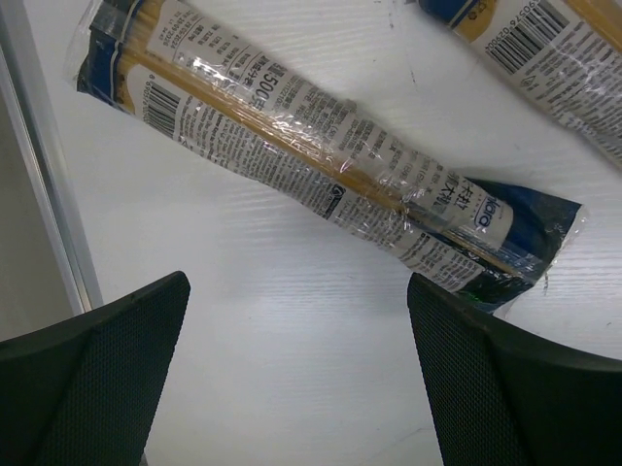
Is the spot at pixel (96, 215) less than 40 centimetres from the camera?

yep

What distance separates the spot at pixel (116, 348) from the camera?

roughly 9.5 centimetres

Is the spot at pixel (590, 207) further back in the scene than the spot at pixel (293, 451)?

nope

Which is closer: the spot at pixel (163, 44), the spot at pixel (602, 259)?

the spot at pixel (163, 44)

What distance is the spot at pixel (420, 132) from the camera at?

roughly 21.9 centimetres

